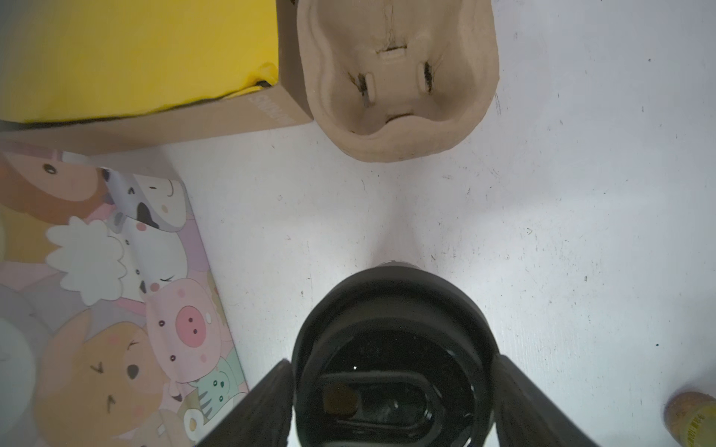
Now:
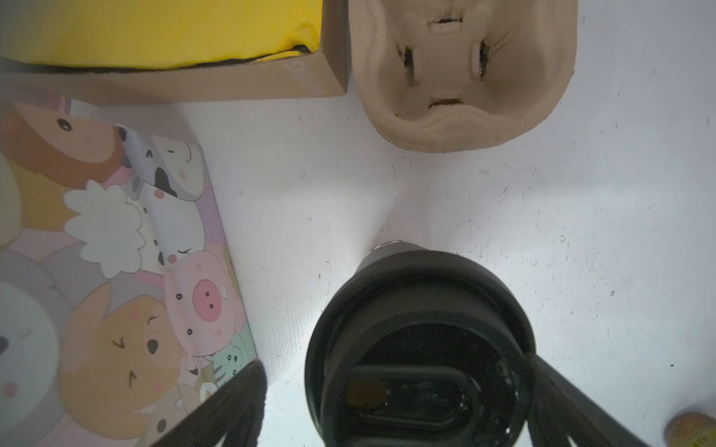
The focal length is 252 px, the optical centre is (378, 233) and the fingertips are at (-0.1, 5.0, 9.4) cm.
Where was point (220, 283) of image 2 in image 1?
[204, 309]
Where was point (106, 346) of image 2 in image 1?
[83, 371]
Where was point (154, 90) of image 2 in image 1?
[138, 135]
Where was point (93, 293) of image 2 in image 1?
[72, 320]
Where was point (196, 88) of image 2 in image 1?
[175, 129]
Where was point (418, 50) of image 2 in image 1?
[371, 75]
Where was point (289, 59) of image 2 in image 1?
[253, 94]
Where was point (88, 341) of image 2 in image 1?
[64, 367]
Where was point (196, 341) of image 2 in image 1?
[180, 367]
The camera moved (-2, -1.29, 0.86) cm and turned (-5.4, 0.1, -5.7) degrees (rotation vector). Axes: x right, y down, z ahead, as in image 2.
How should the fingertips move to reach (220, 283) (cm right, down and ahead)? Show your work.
Match in image 1: (204, 309)
Lens distortion: small
Without the rotation = (204, 309) rotated by (5.4, -0.1, 5.7) degrees = (201, 267)
Disparity in x = 201 - 220 = -19 px
Pixels from centre = 201 - 378 = -177 px
Depth = (focal length * move right - pixels from centre * move ahead) / disparity = (252 * (-2) - (-177) * 0.86) / (-19) = (-504 - (-152.22)) / (-19) = -351.78 / (-19) = 18.5 cm
Right of the camera ≈ -11.8 cm
Down from the camera ≈ 3.5 cm
Offset = (right, down, depth) - fingertips = (-11.8, 3.5, 18.5) - (-0.1, 5.0, 9.4) = (-11.7, -1.5, 9.1) cm
Between the fingers? no
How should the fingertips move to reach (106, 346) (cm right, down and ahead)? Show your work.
Match in image 1: (83, 371)
Lens distortion: small, but non-square pixels can throw off triangulation
Depth by eye ≈ 11.7 cm
Right of the camera ≈ -12.8 cm
Down from the camera ≈ 4.9 cm
Offset = (right, down, depth) - fingertips = (-12.8, 4.9, 11.7) - (-0.1, 5.0, 9.4) = (-12.7, -0.1, 2.3) cm
Between the fingers? no
